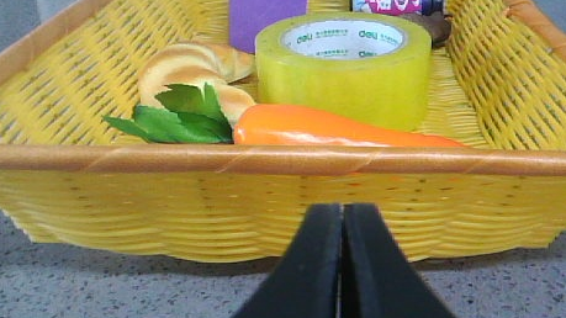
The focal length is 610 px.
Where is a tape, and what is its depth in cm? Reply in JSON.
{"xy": [343, 69], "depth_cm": 33.1}
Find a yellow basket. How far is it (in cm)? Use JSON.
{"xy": [530, 54], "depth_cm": 36.3}
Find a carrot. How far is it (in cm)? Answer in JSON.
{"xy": [345, 131], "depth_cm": 30.3}
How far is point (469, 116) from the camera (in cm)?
38.9
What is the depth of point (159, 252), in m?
0.261
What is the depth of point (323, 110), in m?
0.316
